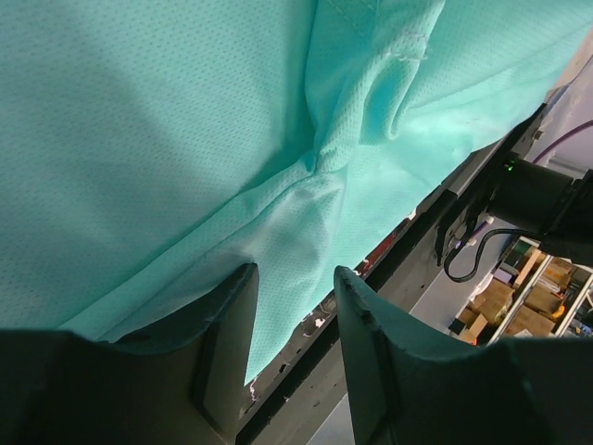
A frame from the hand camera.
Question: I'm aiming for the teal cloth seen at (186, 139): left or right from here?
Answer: left

